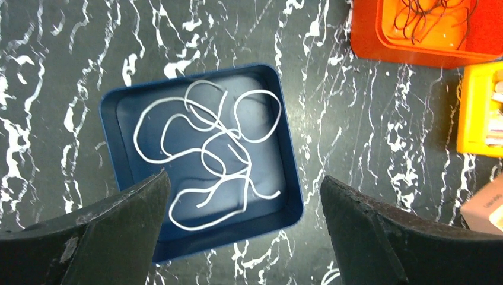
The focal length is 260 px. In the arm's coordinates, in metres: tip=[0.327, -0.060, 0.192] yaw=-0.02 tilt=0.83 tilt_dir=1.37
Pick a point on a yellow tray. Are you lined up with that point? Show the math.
Yellow tray: pixel (479, 78)
Where the gripper would land if lowered vertically: (217, 150)
Gap right in the picture ≈ 0.346 m
Gap up in the picture ≈ 0.093 m
Picture right, in the arm's axes = (cos(yaw), sin(yaw)) = (cos(-0.02), sin(-0.02)) = (1.000, -0.020)
Picture up, in the arm's axes = (-sin(yaw), cos(yaw)) = (0.020, 1.000)
Move = gap right × picture right + gap up × picture up = 0.346 × (1.000, -0.020) + 0.093 × (0.020, 1.000) = (0.348, 0.086) m
New position = tip + move = (0.327, -0.060) + (0.348, 0.086) = (0.675, 0.026) m
Distance to move = √(0.348² + 0.086²) = 0.358 m
Lined up (within 0.02 m)? 0.358 ≥ 0.02, so no
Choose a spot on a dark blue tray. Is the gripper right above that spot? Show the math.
Dark blue tray: pixel (269, 215)
Where the gripper would land if lowered vertically: (217, 150)
Gap right in the picture ≈ 0.067 m
Gap up in the picture ≈ -0.086 m
Picture right, in the arm's axes = (cos(yaw), sin(yaw)) = (cos(-0.02), sin(-0.02)) = (1.000, -0.020)
Picture up, in the arm's axes = (-sin(yaw), cos(yaw)) = (0.020, 1.000)
Move = gap right × picture right + gap up × picture up = 0.067 × (1.000, -0.020) + (-0.086) × (0.020, 1.000) = (0.065, -0.087) m
New position = tip + move = (0.327, -0.060) + (0.065, -0.087) = (0.392, -0.147) m
Distance to move = √(0.065² + (-0.087)²) = 0.109 m
Lined up (within 0.02 m)? 0.109 ≥ 0.02, so no
